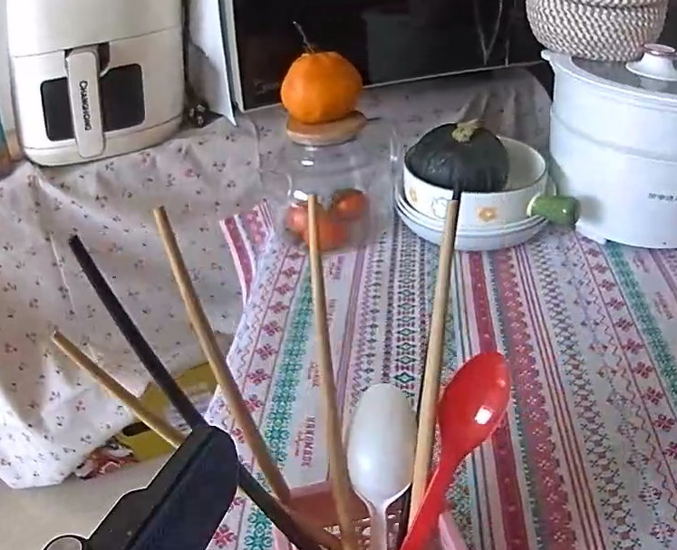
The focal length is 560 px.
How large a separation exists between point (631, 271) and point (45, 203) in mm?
679

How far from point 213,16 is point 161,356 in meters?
0.43

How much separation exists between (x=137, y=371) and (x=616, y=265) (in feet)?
1.93

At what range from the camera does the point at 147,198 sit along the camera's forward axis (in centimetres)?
67.3

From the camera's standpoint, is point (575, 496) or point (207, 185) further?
point (207, 185)

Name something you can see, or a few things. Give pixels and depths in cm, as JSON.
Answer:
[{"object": "red spoon", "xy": [477, 408], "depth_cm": 22.1}, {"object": "white spoon", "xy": [379, 439], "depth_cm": 23.0}, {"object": "patterned tablecloth", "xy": [608, 385], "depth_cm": 39.3}]

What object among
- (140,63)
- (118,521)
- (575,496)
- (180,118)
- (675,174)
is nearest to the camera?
(118,521)

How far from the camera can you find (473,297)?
19.75 inches

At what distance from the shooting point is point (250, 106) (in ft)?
2.05

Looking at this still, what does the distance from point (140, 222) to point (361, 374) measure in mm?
396

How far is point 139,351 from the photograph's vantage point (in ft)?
0.57

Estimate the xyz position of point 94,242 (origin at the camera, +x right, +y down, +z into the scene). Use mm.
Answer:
(-318, -40, 670)

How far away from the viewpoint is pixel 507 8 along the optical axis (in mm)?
675

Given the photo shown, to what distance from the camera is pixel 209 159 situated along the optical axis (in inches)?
27.00

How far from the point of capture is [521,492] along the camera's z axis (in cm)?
33.0

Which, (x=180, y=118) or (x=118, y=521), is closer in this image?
(x=118, y=521)

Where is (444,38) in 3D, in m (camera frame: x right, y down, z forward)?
(0.129, -0.315, 0.684)

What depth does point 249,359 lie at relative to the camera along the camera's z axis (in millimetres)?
464
